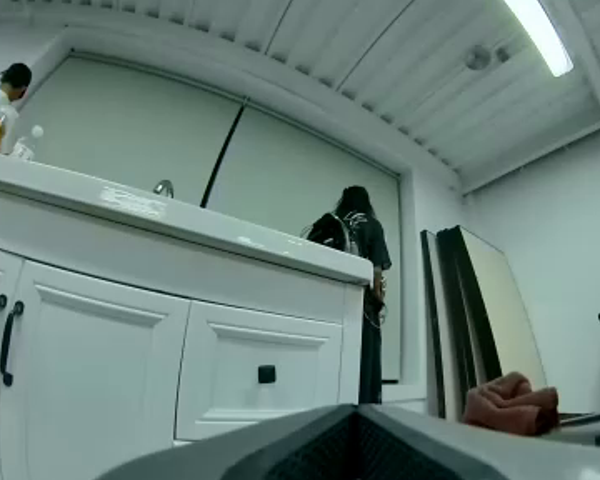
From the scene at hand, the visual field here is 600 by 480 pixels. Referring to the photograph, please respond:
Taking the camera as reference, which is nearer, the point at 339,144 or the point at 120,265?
the point at 120,265

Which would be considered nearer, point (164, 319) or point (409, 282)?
point (164, 319)

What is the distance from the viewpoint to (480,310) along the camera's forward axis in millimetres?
1501

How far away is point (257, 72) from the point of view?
2.142 meters

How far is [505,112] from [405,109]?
102.1cm

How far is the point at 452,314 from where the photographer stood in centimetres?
170.8

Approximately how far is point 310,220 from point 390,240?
825 mm

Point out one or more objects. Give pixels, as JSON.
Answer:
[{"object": "cabinet", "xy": [84, 337]}]

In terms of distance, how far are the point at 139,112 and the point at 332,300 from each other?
7.400 ft

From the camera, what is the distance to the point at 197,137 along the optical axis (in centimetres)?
197.9

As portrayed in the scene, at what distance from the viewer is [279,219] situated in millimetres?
1982

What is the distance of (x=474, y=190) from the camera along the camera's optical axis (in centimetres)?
271.1

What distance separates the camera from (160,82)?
2.051 meters

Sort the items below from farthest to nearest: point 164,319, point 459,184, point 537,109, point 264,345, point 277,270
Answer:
1. point 459,184
2. point 537,109
3. point 277,270
4. point 264,345
5. point 164,319

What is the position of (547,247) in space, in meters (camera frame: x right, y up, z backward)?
(2.350, 0.016, -1.720)

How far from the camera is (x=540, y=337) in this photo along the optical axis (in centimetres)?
150.7

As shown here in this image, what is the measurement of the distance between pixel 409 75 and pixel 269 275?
7.833 ft

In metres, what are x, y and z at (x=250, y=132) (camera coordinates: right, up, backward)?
(-0.443, 0.941, -2.195)
